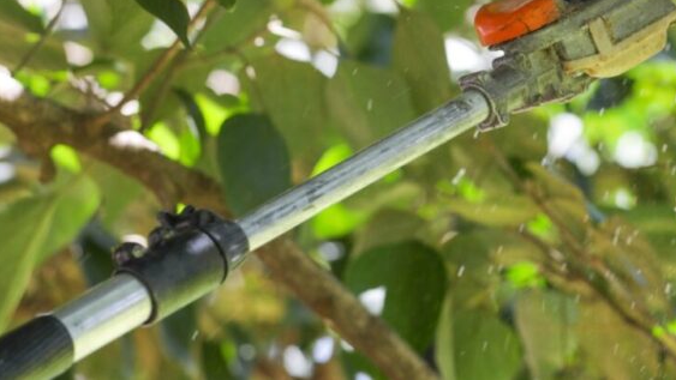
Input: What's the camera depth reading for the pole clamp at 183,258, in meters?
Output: 1.63
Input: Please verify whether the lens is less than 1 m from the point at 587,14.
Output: No
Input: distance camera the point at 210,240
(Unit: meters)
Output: 1.65
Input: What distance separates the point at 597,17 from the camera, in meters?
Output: 1.85
